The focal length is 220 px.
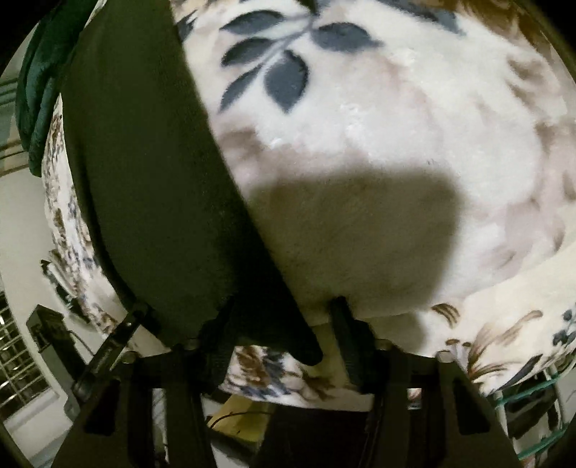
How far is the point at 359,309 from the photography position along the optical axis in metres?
0.101

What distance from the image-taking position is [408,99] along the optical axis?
0.055 meters

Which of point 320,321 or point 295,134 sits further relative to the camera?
point 320,321

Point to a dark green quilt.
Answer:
[36, 82]

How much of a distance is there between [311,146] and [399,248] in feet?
0.174

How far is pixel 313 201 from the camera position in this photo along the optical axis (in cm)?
8.7

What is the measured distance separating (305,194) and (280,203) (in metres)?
0.011

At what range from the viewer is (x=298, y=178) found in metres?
0.085

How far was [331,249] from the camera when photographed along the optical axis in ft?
0.306

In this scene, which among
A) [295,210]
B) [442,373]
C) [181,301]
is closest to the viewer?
[442,373]

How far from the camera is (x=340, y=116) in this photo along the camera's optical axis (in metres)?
0.068

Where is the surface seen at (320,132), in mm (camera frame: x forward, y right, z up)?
(74, 12, 41)

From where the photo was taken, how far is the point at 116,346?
12.5 centimetres

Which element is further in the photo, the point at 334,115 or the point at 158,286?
the point at 158,286

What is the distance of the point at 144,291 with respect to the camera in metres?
0.160

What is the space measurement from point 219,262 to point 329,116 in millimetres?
90

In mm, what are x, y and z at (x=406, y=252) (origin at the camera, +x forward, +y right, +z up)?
(81, 48, -4)
